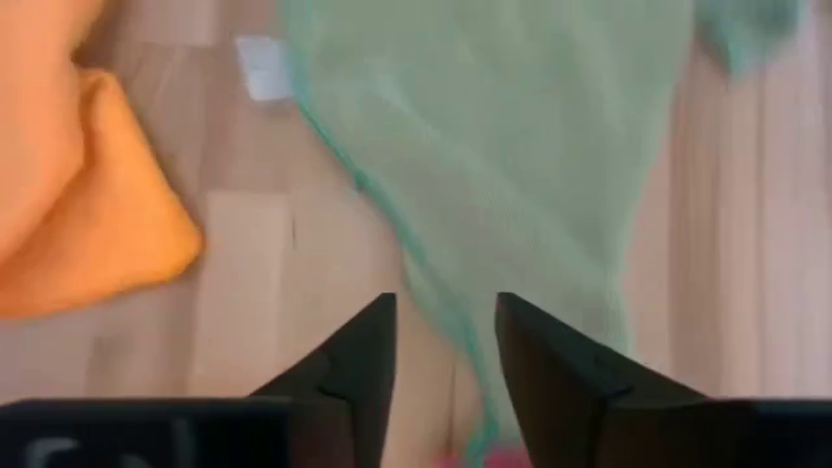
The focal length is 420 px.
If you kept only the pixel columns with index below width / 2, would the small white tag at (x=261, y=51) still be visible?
yes
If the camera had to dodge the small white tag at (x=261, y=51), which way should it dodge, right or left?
right
